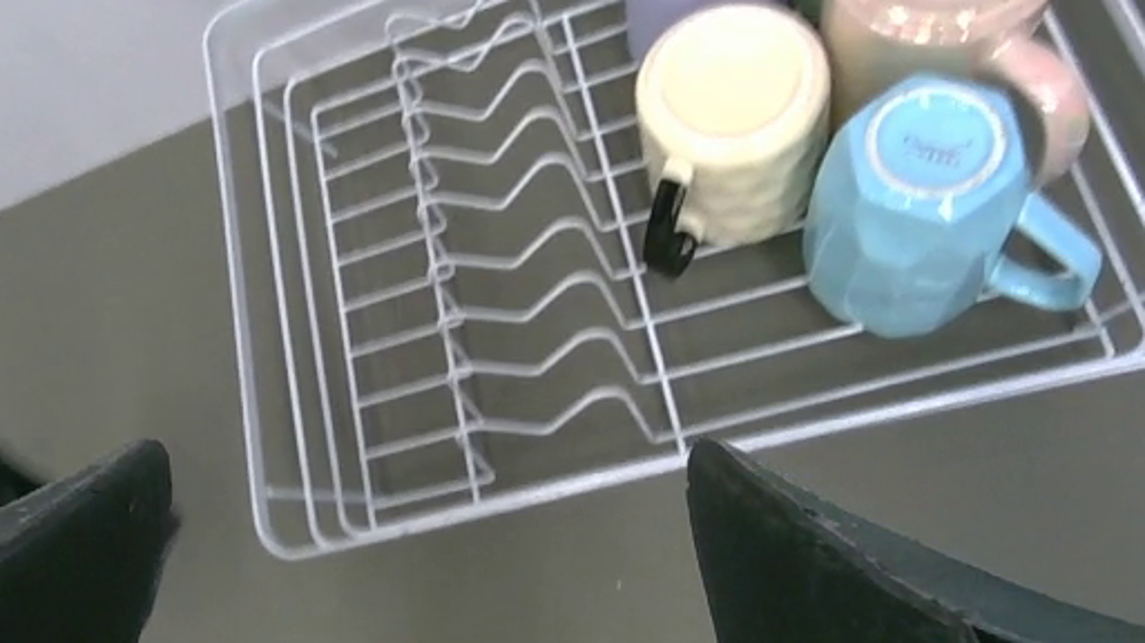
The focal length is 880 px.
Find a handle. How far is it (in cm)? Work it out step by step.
Position in the image: (1021, 61)
Edges: (1017, 38), (1073, 159)
Size in pixels = sqrt((1073 - 1017)**2 + (159 - 38)**2) = 133 px
Physical size ~ 5.2 cm
Distance from the camera = focal length * physical size / size in pixels = 880 * 5.2 / 133 = 34.4 cm
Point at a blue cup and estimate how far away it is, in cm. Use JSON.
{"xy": [922, 195], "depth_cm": 32.1}
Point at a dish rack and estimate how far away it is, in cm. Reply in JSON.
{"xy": [460, 351], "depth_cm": 51.1}
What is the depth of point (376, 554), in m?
0.50
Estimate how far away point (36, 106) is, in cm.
58.1
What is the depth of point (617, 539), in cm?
45.8
